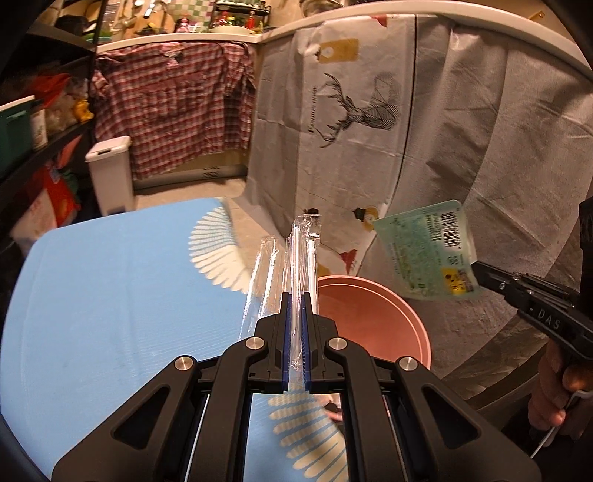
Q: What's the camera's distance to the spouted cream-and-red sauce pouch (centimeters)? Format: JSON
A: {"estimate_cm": null}
Q: Give the pixel coordinates of the pink trash bin. Format: JSON
A: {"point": [375, 314]}
Q: Is the green foil pouch nearer to the camera than pixel <182, 251>, or the other way round? Format: JSON
A: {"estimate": "green foil pouch"}
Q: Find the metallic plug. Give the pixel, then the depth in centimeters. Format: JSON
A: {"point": null, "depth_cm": null}
